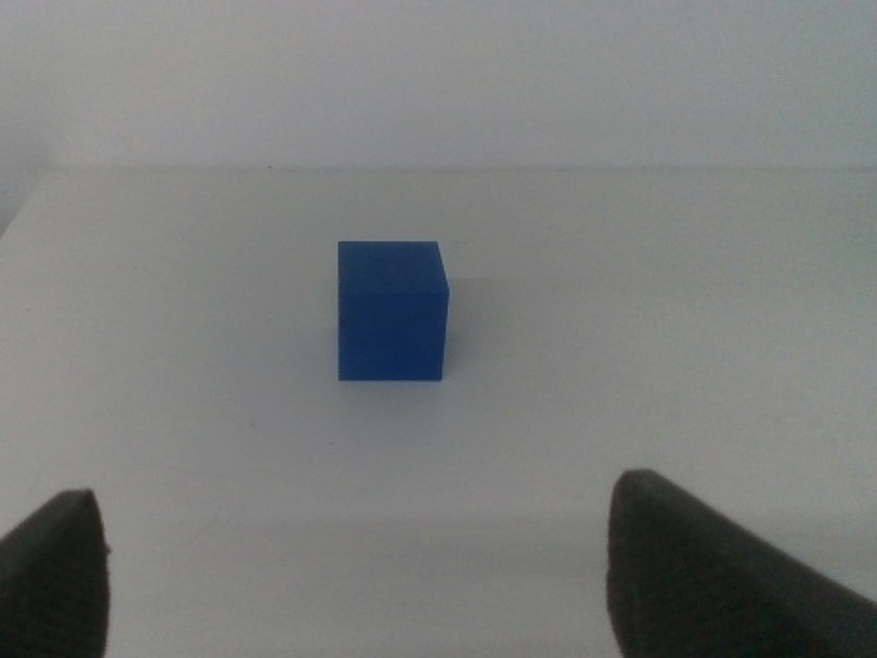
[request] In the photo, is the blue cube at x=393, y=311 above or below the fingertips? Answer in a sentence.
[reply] The blue cube at x=393, y=311 appears above the fingertips in the photo.
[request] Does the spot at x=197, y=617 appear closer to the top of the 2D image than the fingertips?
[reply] No.
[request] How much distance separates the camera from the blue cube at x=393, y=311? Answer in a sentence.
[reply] The image puts the blue cube at x=393, y=311 at a depth of 37.2 cm.
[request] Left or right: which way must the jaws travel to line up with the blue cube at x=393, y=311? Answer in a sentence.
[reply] Aligning the TCP with the blue cube at x=393, y=311 requires a shift to the right.
